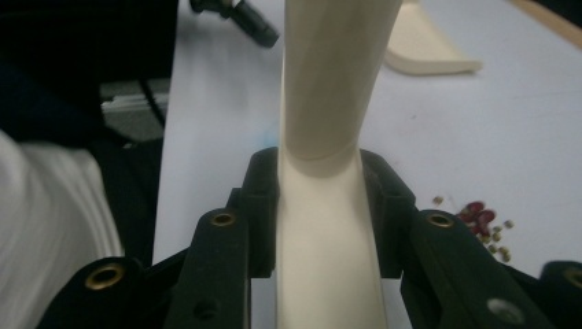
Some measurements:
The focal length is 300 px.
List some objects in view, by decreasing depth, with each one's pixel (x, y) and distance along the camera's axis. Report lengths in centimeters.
- cream plastic dustpan: [416, 45], 35.5 cm
- red bean: [474, 207], 21.3 cm
- red bean: [487, 215], 20.9 cm
- red bean: [483, 229], 20.2 cm

